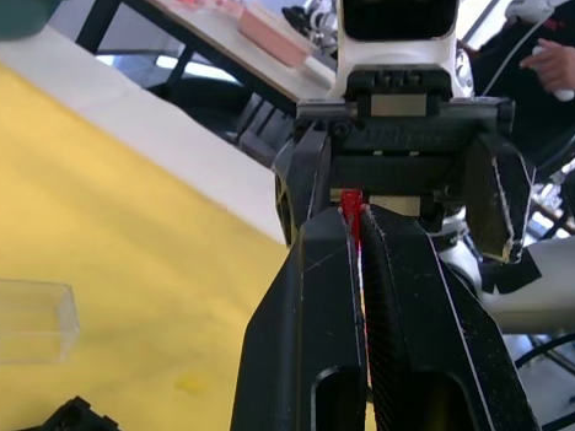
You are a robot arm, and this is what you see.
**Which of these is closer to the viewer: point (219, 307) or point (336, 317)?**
Point (336, 317).

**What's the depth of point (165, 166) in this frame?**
54.9 cm.

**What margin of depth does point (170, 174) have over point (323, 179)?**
36.7 cm.

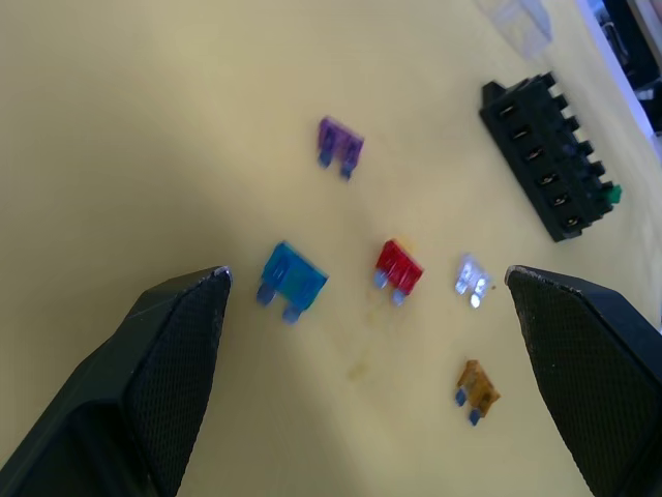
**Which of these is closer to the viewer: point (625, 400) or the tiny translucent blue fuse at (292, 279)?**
Point (625, 400).

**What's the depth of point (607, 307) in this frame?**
7.1 cm.

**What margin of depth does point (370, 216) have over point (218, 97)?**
2.8 cm.

